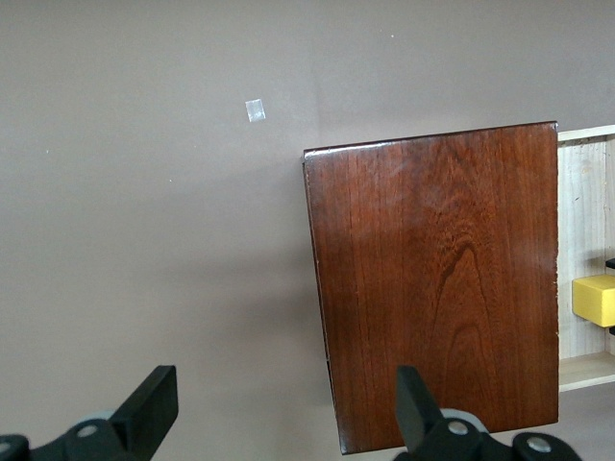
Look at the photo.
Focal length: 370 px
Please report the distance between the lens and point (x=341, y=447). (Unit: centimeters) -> 41.8 cm from the camera.
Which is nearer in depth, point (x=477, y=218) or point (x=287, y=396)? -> Point (x=477, y=218) is closest.
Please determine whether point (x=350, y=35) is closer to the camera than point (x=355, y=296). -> no
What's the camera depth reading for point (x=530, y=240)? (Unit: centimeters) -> That's 38.7 cm.
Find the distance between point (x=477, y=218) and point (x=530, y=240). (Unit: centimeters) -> roughly 6.5 cm
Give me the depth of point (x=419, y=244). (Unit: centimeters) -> Estimated at 38.1 cm.
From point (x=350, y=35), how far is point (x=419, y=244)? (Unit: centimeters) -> Roughly 34.3 cm in a straight line.
